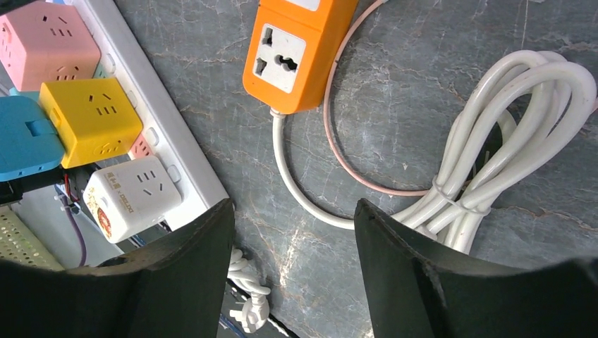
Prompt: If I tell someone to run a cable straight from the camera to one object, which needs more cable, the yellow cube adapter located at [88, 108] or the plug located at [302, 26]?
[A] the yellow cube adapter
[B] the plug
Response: [A] the yellow cube adapter

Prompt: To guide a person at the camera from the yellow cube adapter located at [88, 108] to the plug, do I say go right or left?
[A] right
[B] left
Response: [A] right

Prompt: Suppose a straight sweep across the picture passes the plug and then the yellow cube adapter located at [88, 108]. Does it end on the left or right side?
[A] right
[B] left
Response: [B] left

